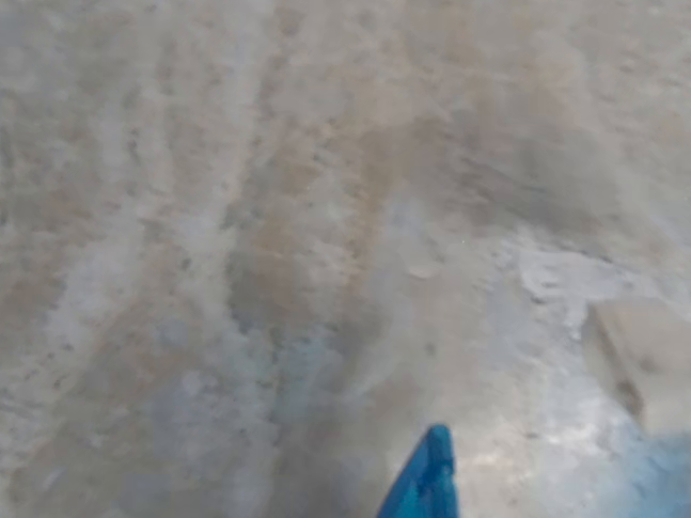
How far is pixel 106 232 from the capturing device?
3.58 inches

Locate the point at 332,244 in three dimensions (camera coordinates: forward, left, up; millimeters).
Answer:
(94, 2, 2)

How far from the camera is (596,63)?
91 millimetres

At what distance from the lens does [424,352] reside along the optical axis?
0.100 metres

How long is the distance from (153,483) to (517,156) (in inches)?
2.54

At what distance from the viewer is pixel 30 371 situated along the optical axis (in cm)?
9.5

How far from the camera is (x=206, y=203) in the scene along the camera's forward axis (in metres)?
0.091

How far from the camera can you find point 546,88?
91mm

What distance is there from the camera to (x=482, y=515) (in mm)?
108

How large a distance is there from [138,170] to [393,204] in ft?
0.106

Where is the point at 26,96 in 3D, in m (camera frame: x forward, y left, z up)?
(0.085, 0.038, 0.018)

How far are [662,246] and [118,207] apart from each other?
0.073 m

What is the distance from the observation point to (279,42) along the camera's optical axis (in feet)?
0.284

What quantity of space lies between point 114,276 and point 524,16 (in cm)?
6.0

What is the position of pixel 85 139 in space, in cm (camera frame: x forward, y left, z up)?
(8.7, 3.2, 1.4)

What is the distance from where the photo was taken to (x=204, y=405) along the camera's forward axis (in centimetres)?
9.9

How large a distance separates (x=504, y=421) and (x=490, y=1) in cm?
5.5
